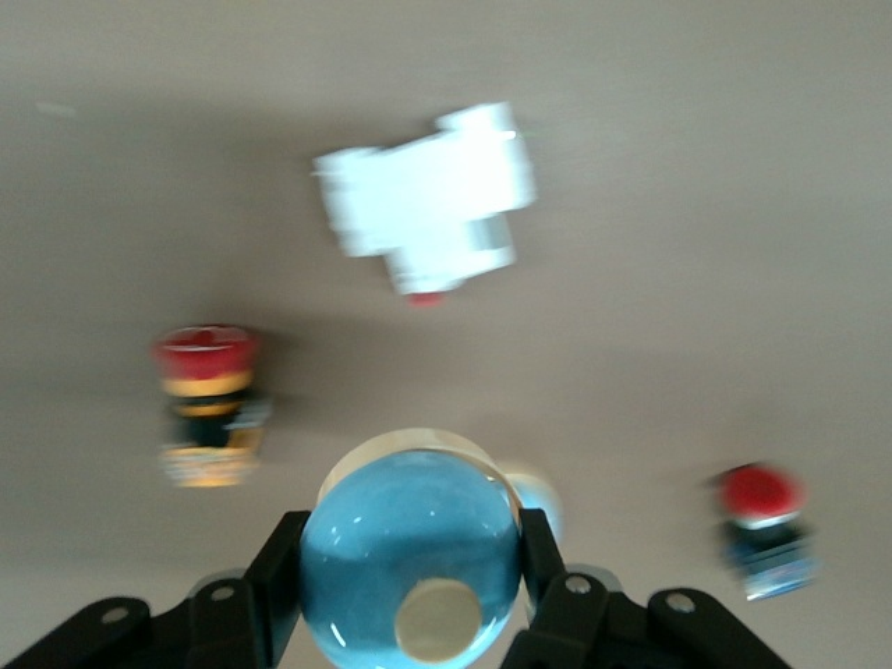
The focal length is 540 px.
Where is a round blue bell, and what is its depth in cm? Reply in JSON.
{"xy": [407, 554], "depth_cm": 12.3}
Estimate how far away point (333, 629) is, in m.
0.12
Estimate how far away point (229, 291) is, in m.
0.27
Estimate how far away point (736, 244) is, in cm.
27.8
